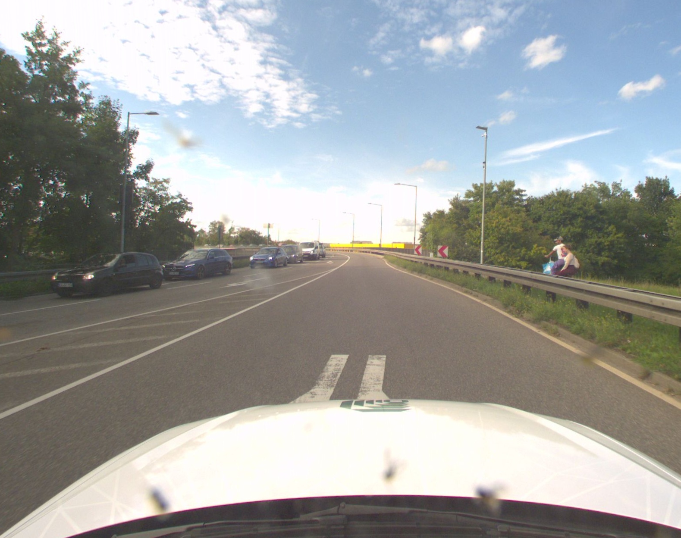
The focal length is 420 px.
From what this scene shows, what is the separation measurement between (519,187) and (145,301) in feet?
142

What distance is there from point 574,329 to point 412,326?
2663 millimetres

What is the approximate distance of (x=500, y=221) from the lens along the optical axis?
112ft

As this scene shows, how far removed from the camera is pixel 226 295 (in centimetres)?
1310

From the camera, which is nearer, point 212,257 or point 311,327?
point 311,327

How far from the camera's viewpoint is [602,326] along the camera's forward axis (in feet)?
19.9

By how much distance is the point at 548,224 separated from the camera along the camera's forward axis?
39807 mm

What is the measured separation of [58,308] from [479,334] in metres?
10.5

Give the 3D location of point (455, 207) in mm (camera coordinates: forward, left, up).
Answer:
(45919, -13027, 6890)

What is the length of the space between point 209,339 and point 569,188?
42578mm

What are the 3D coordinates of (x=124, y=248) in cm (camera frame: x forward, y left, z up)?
(2556, 1257, 124)

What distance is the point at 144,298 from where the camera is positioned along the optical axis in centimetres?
1307

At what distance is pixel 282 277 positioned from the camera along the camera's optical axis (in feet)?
65.9

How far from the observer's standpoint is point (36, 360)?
20.0 feet

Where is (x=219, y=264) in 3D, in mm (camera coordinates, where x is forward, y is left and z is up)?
(22212, 6157, 273)

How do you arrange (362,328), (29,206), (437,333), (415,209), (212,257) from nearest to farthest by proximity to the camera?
(437,333), (362,328), (29,206), (212,257), (415,209)

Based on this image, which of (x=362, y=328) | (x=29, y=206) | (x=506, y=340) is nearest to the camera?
(x=506, y=340)

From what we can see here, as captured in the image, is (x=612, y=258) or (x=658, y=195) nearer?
(x=612, y=258)

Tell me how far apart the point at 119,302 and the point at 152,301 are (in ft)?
2.77

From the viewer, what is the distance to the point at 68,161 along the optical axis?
18520 millimetres

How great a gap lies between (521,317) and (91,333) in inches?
318

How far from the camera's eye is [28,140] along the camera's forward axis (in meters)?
15.8

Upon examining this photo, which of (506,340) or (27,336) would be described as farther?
(27,336)
